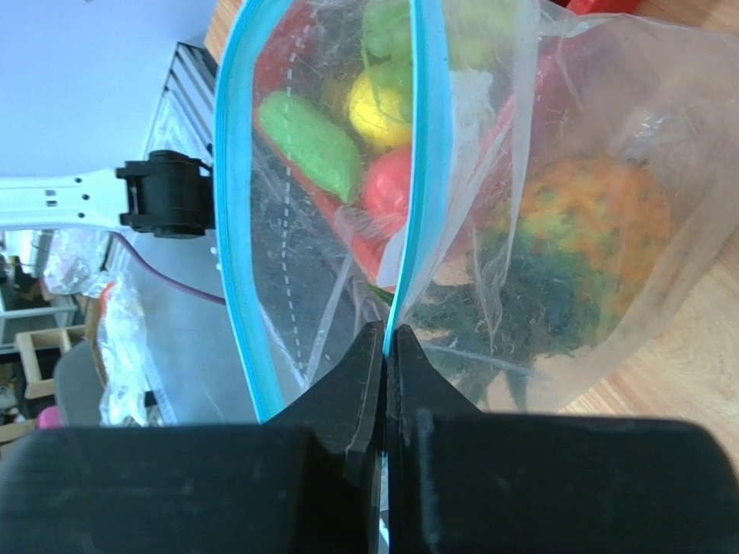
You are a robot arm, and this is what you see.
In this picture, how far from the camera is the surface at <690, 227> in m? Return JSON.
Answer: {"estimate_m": 0.276}
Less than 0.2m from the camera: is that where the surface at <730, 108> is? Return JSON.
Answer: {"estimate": false}
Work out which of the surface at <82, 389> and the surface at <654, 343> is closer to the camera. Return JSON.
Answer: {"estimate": "surface at <654, 343>"}
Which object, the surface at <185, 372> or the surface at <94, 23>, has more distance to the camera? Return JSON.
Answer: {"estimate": "surface at <185, 372>"}
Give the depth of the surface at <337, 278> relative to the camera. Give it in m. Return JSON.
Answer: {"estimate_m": 0.195}
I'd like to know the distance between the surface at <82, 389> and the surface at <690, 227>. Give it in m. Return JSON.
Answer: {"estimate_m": 1.568}
